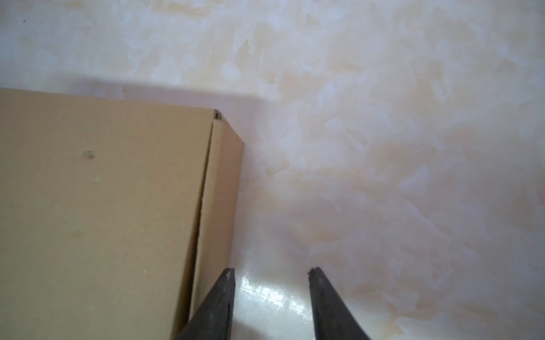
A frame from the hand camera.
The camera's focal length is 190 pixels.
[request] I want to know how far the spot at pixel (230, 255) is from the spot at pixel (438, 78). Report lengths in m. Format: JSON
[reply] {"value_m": 0.192}
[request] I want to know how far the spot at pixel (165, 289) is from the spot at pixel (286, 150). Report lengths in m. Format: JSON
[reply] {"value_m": 0.103}
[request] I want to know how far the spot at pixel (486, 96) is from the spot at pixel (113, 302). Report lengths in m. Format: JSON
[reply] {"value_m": 0.249}
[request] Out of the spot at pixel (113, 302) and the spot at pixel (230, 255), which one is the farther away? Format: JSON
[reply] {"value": "spot at pixel (230, 255)"}
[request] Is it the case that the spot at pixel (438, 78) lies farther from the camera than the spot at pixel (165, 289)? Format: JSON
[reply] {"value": true}
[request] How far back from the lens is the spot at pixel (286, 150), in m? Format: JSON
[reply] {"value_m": 0.142}
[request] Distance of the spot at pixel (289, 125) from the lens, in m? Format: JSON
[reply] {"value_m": 0.143}
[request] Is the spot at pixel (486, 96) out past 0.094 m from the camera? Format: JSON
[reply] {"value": true}
